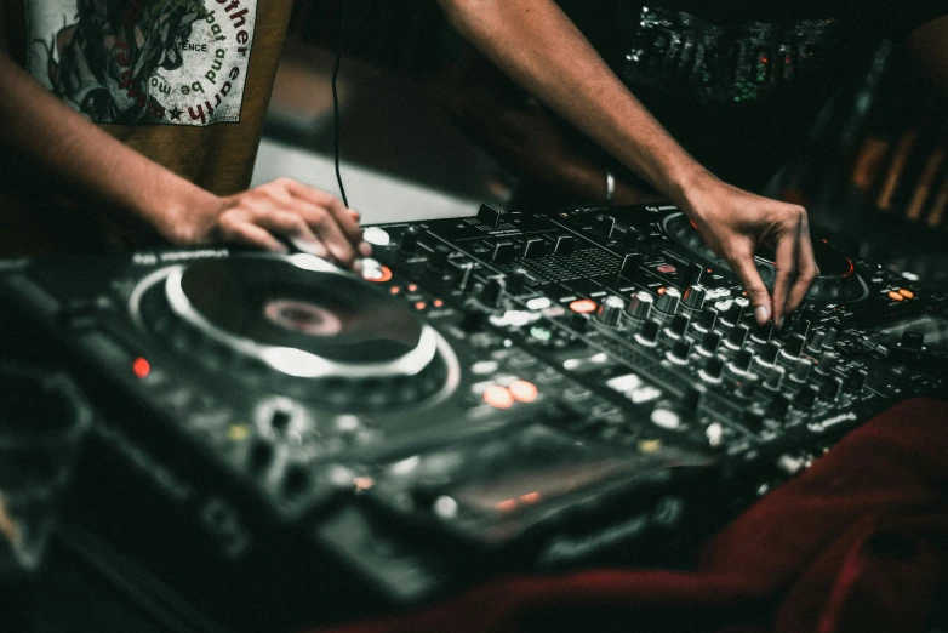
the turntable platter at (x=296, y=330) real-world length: 0.200m
